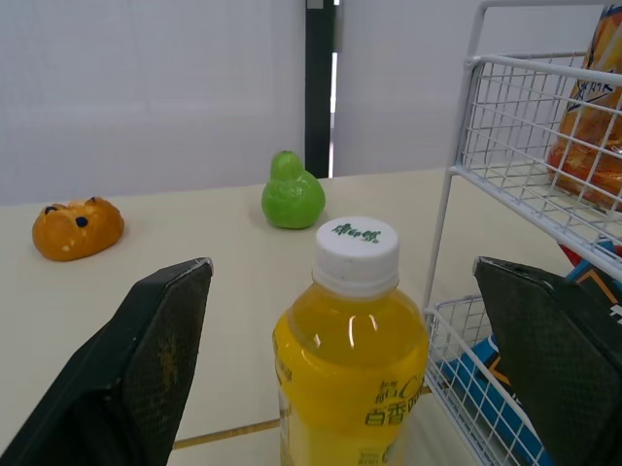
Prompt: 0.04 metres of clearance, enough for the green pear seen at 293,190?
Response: nope

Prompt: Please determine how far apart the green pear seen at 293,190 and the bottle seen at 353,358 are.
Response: Estimated: 31.3 centimetres.

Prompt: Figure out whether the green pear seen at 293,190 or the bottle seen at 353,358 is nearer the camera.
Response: The bottle is closest.

